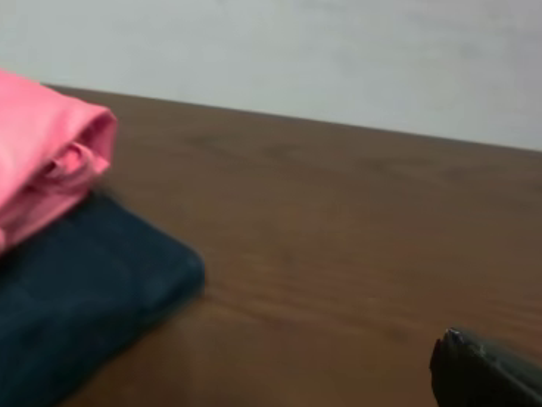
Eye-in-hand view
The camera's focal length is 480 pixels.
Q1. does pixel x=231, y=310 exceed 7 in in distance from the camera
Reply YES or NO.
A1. YES

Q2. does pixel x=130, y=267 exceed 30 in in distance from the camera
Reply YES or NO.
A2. NO

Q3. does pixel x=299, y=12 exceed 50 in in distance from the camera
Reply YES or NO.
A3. NO

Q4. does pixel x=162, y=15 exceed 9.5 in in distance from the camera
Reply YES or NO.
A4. YES

